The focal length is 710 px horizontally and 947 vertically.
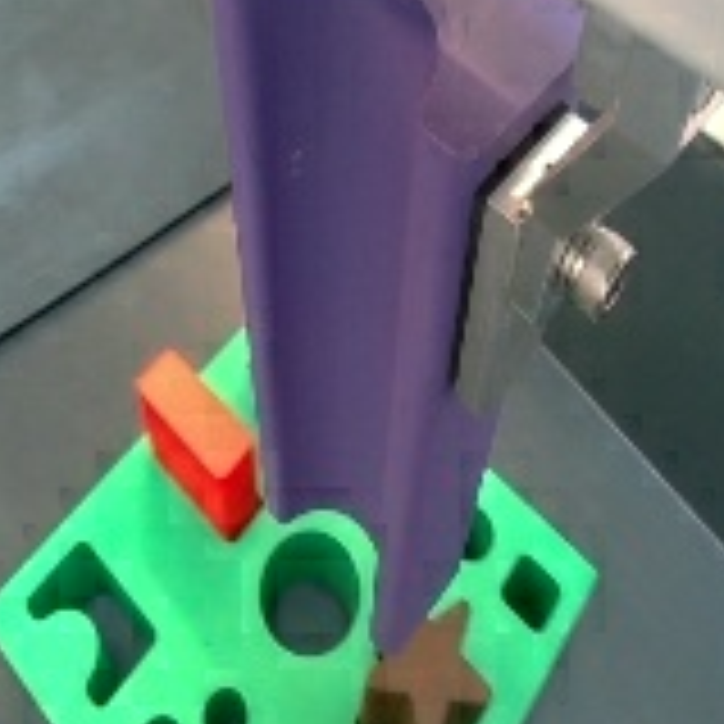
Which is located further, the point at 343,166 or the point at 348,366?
the point at 348,366

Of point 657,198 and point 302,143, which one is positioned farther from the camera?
point 657,198

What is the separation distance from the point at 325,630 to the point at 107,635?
0.12m

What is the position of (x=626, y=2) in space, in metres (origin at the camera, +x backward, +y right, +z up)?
(-0.072, 0.027, 0.027)

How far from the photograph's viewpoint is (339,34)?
136mm

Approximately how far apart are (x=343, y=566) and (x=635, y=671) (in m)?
0.18

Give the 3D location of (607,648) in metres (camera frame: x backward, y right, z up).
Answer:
(-0.417, 0.144, -0.126)

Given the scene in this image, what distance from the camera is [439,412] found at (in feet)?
0.48

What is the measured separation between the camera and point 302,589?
41.1 cm

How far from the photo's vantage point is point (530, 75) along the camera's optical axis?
0.11m

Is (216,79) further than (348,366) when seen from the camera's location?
Yes

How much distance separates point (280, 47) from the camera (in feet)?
0.45

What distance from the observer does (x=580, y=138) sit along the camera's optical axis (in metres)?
0.11

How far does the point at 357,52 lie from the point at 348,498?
0.393 feet

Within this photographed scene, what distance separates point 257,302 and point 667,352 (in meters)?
0.34

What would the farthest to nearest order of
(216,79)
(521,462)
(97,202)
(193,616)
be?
(216,79), (97,202), (521,462), (193,616)

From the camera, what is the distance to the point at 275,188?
6.16 inches

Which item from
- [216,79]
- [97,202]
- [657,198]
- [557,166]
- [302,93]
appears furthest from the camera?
[216,79]

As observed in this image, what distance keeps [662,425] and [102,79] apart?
1.393 ft

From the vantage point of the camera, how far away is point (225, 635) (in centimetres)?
35.3

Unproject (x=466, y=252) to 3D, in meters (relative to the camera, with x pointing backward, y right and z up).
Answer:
(-0.119, 0.017, 0.014)

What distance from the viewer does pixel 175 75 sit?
0.53m

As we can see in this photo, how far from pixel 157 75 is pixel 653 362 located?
0.38 metres
